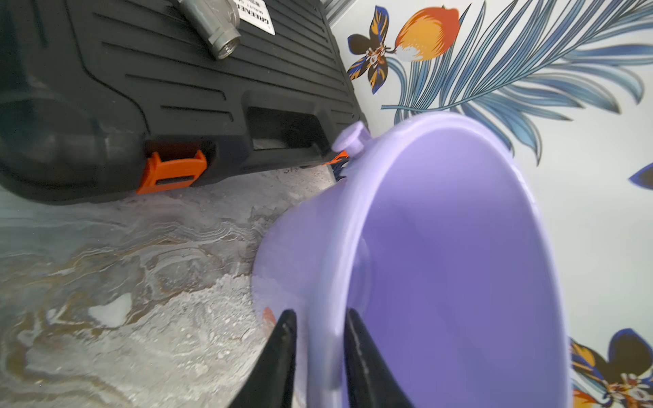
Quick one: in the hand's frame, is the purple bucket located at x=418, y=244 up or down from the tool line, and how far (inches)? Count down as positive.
1.5
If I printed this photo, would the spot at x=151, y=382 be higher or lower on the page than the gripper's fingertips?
Lower
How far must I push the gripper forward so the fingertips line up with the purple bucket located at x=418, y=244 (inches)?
3.8
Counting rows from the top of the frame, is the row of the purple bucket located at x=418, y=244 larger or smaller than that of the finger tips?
Smaller
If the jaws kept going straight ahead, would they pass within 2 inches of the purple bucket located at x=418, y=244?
No
